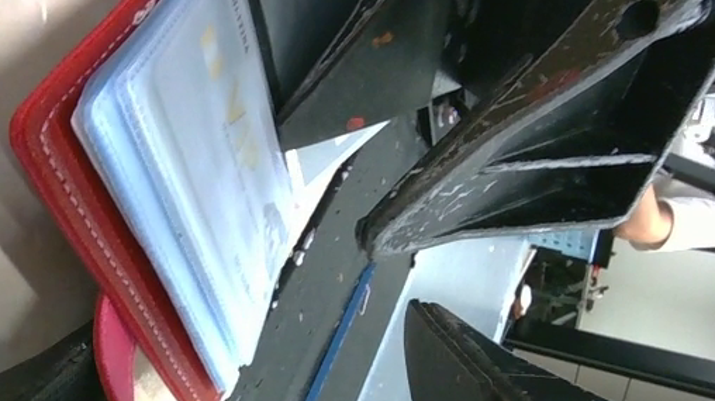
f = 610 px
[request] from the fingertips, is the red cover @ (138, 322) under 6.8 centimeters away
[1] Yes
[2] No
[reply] [1]
